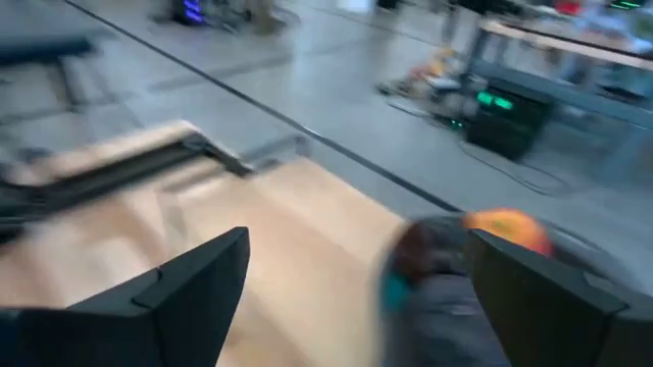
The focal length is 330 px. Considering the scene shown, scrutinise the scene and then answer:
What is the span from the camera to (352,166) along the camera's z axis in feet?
7.655

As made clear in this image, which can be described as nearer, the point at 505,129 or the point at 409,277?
the point at 409,277

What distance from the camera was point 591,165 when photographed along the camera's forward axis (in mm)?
2711

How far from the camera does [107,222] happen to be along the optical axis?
539mm

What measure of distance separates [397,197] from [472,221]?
6.205 ft

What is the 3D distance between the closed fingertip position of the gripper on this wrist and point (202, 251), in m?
0.049

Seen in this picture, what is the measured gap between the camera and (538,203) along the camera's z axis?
222.8 cm

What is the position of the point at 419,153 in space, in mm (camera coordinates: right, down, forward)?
(728, -251, 2593)

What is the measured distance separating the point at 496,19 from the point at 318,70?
6.007 ft

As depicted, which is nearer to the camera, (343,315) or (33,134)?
(343,315)

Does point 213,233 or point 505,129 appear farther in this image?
point 505,129

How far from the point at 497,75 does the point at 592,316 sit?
3.088 meters

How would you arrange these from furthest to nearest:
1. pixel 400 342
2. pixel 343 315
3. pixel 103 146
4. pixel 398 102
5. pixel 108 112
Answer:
pixel 398 102 > pixel 108 112 > pixel 103 146 > pixel 343 315 > pixel 400 342

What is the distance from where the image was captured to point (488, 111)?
2657 mm

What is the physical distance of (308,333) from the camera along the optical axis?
0.274 m

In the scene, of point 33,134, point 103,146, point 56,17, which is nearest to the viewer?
point 103,146

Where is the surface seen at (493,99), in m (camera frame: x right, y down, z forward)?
(1.309, -0.677, 2.594)

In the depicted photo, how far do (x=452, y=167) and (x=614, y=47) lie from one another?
137.7 cm

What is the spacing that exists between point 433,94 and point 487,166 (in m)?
1.277

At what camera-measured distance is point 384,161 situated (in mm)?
2440

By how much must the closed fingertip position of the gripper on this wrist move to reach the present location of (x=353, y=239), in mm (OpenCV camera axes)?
(19, 40, 257)

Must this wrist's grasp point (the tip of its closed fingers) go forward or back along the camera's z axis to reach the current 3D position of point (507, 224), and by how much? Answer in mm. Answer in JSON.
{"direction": "forward", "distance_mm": 145}

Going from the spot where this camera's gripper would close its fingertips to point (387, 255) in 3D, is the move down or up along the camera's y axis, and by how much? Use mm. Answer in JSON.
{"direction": "down", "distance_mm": 31}

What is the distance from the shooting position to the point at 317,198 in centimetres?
41.8

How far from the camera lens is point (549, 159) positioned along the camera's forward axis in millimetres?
2728

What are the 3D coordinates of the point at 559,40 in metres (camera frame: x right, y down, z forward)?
(1.733, -1.081, 2.446)

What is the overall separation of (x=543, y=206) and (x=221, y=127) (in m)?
2.358
